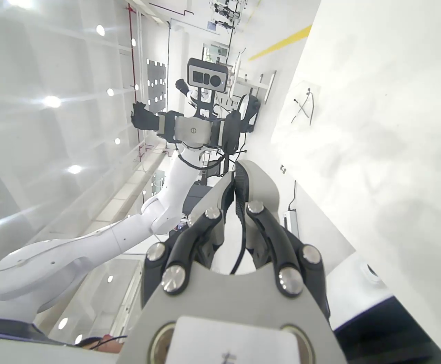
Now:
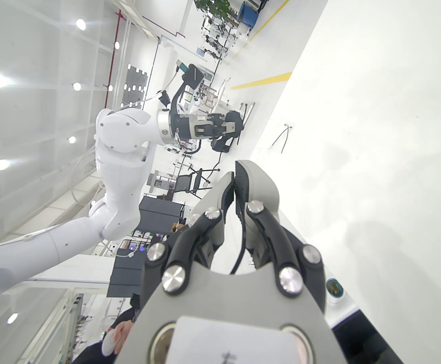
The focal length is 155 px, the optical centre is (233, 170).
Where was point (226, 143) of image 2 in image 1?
[250, 122]
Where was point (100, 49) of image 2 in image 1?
[120, 50]
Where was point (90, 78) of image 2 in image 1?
[118, 81]
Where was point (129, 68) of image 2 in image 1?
[148, 63]
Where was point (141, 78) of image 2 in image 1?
[160, 70]
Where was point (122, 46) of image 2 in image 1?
[138, 42]
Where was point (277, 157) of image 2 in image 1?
[301, 133]
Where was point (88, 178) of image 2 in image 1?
[136, 172]
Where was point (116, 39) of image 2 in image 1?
[131, 35]
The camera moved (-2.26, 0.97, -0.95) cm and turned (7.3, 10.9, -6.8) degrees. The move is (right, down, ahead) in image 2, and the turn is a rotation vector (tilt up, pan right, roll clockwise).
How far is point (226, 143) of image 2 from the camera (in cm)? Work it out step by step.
Match in image 1: (250, 122)
Lens distortion: small
Corrected for the turn = (250, 122) rotated by (-7.3, -10.9, 6.8) degrees = (225, 144)
Shift in x = 225 - 226 = -1 px, too small to triangulate
Depth ≈ 305.8 cm
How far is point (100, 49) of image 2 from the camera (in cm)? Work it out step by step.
Match in image 1: (120, 50)
Lens distortion: small
Corrected for the turn = (120, 50) rotated by (-7.3, -10.9, 6.8) degrees = (98, 49)
Shift in x = 98 - 100 = -2 px, too small to triangulate
Depth ≈ 544.1 cm
